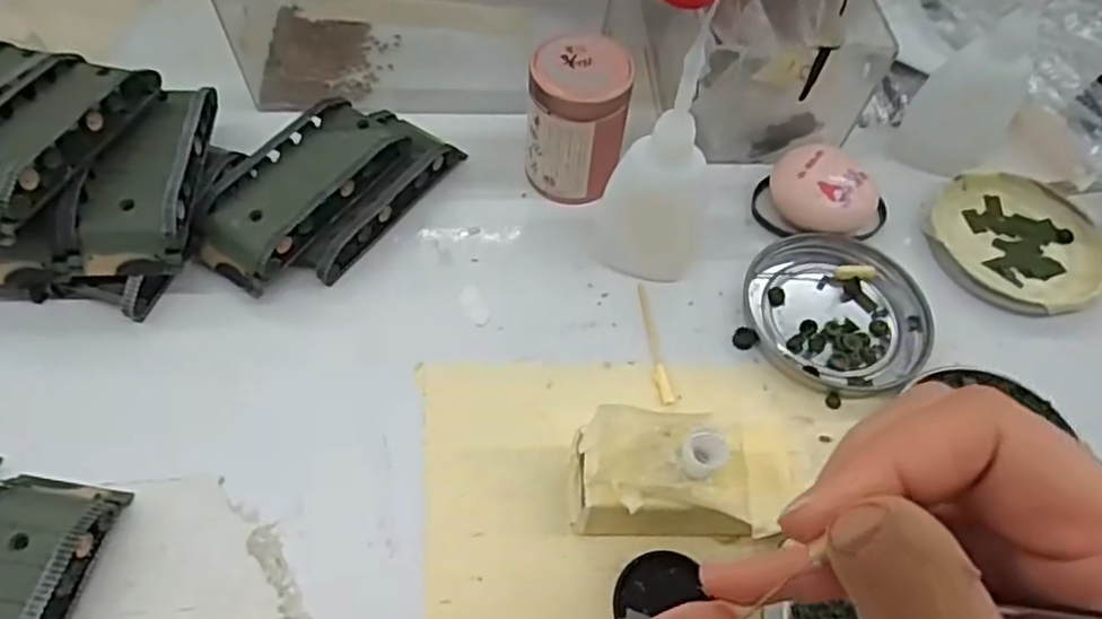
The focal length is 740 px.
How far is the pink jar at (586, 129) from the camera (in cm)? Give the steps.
Edges: (582, 34), (576, 204)
True size: about 7.8 cm
Size in the image = sqrt((582 - 576)^2 + (204 - 34)^2) = 170 px
Depth = focal length * true size / size in the image = 740 * 7.8 / 170 = 34.0 cm
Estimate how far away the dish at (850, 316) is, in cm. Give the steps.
Edges: (743, 316), (933, 316)
True size: about 8.3 cm
Size in the image = 933 - 743 = 190 px
Depth = focal length * true size / size in the image = 740 * 8.3 / 190 = 32.3 cm
